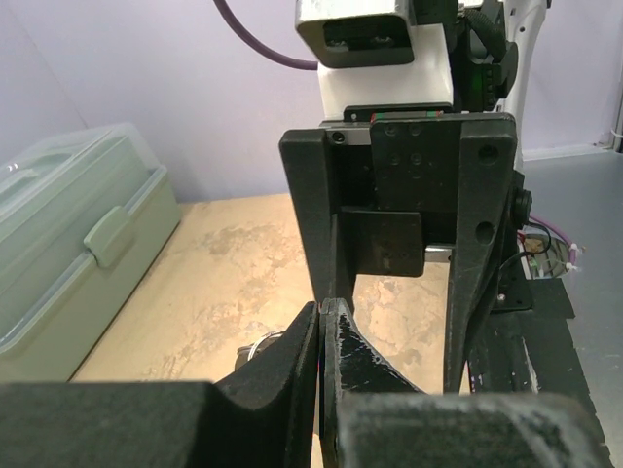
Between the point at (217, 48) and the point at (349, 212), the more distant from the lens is the point at (217, 48).
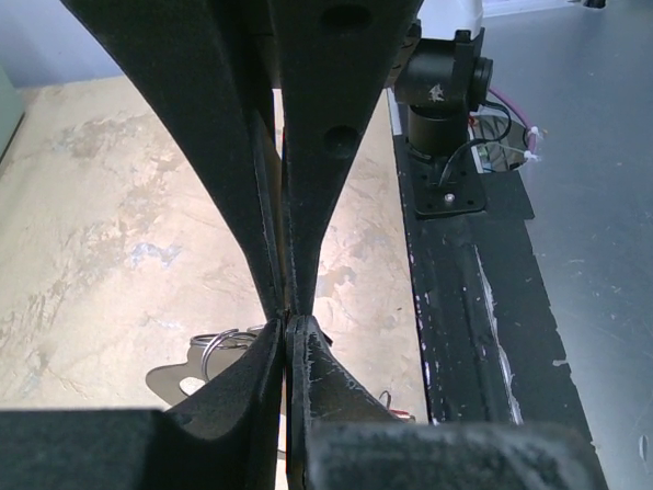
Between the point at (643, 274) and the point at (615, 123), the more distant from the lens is the point at (615, 123).
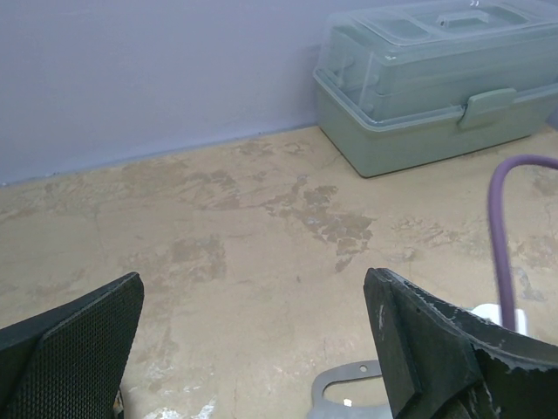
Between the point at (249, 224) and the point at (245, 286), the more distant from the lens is the point at (249, 224).
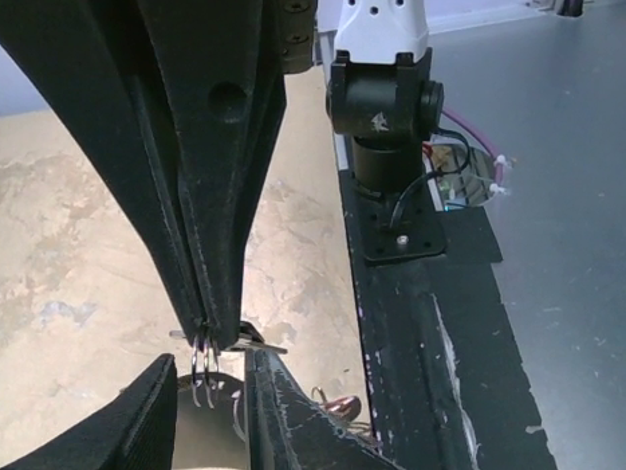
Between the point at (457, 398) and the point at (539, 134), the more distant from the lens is the point at (539, 134).
